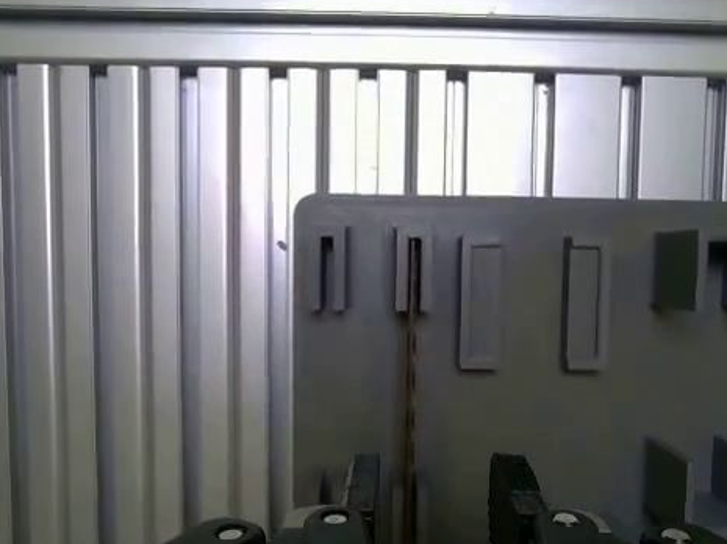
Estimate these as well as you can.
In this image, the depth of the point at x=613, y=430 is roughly 0.27 meters.
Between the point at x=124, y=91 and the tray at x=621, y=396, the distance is 0.26 meters.
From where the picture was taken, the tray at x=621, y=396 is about 0.27 meters away.
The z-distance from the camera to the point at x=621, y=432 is 0.27 meters.
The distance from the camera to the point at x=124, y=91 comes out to 0.28 meters.
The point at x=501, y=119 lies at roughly 0.28 meters from the camera.
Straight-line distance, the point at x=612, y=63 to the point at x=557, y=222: 0.08 meters.
